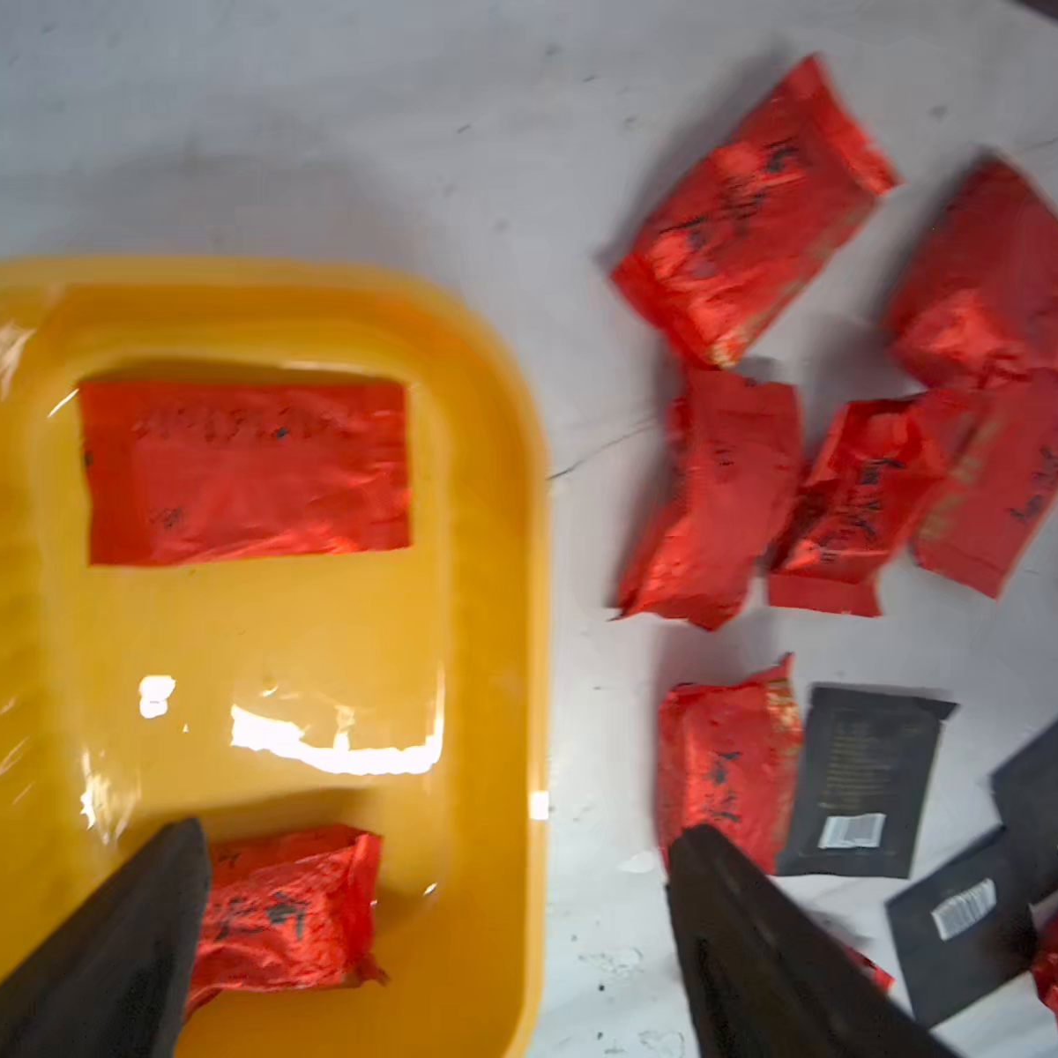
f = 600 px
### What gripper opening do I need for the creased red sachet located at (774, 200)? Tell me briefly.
5.5 cm wide.

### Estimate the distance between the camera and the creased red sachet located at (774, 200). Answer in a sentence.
It's about 20.1 cm away.

